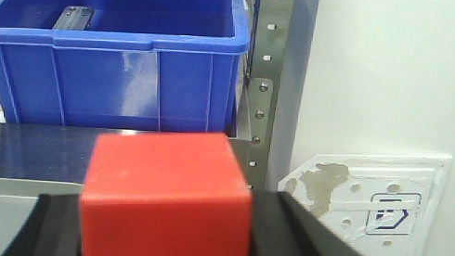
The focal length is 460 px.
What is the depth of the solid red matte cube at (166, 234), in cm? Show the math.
True size ≈ 3.2 cm
Opposite edges: (82, 234), (249, 234)
Size in pixels = 249 − 82 = 167 px
Depth = focal length × true size ÷ size in pixels = 460 × 3.2 ÷ 167 = 8.8 cm
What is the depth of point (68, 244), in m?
0.091
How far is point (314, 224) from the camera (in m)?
0.094
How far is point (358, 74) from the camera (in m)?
0.789
